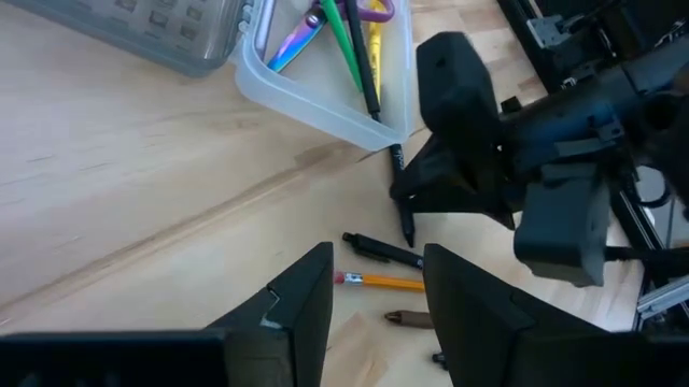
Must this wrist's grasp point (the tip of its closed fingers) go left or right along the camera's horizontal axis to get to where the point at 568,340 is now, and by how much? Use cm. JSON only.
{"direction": "right", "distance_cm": 2.0}

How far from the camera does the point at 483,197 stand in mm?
241

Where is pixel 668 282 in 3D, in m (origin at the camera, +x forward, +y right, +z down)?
(0.547, 0.509, 0.135)

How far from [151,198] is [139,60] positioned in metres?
0.08

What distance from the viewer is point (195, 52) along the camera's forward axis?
0.709ft

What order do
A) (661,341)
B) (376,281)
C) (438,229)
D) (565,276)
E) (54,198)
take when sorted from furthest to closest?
(438,229)
(376,281)
(565,276)
(54,198)
(661,341)

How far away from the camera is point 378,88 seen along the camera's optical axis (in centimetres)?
29.6

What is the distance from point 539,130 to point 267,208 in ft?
0.54

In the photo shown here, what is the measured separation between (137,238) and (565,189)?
221mm

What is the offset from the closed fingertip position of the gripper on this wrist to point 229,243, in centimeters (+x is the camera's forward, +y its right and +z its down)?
(8.6, -7.6, 0.7)

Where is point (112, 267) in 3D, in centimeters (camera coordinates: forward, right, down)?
(16.1, -11.0, 3.3)

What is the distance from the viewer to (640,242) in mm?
568

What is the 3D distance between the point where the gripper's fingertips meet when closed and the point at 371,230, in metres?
0.15

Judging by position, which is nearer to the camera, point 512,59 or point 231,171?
point 231,171

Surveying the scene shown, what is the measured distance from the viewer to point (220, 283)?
18.7 centimetres

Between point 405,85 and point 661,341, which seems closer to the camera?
point 661,341

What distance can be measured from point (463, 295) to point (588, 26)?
23.87 inches

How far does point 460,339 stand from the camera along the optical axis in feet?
0.26

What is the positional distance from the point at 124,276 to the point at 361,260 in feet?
0.46

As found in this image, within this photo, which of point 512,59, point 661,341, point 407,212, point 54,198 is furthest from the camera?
point 512,59

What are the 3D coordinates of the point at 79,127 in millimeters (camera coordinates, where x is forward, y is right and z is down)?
(171, -133, -35)

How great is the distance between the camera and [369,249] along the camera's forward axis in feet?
0.81

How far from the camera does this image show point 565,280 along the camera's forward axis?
7.42 inches

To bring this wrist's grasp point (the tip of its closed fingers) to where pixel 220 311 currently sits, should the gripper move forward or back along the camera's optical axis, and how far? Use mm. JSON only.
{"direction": "forward", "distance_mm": 73}

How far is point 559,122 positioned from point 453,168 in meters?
0.06

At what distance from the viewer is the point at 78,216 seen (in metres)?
0.16

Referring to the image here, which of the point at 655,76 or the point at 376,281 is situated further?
the point at 376,281
